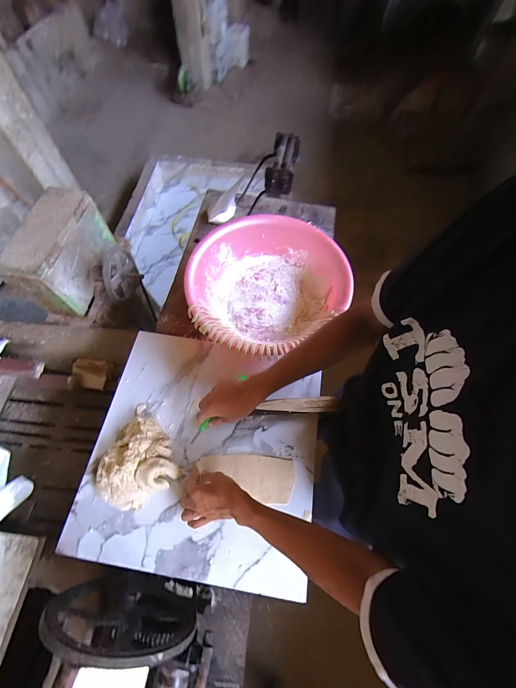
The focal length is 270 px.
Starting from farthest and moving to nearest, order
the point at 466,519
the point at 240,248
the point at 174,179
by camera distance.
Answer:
1. the point at 174,179
2. the point at 240,248
3. the point at 466,519

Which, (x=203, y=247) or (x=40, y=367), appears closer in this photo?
(x=203, y=247)

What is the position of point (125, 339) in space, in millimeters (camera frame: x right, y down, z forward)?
(-499, -16, 1010)

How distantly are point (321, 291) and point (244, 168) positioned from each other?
5.510 feet

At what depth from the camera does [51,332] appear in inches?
38.43

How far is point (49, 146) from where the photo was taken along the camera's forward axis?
4.461ft

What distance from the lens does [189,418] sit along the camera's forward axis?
636 millimetres

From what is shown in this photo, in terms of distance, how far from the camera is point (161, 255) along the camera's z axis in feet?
6.234

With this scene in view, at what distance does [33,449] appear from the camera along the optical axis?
95.2cm

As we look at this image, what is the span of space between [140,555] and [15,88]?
1.866 metres

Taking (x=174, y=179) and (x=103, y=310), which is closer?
(x=103, y=310)

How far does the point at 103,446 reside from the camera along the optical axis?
614 mm

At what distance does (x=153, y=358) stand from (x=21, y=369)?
1.597 ft

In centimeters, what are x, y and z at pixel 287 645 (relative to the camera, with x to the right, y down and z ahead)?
(12.8, 132.8, 118.4)

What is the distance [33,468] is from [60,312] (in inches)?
21.39

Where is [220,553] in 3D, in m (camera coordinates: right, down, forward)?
(-0.073, 0.412, 0.530)

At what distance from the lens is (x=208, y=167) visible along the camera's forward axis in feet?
6.670

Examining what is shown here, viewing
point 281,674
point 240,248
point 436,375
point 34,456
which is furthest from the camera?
point 281,674

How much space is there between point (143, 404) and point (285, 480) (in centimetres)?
37.2

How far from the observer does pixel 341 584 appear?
337 mm

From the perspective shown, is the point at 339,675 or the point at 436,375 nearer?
the point at 436,375

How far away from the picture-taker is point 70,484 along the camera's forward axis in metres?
0.919

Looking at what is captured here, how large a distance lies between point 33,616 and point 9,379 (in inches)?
26.45
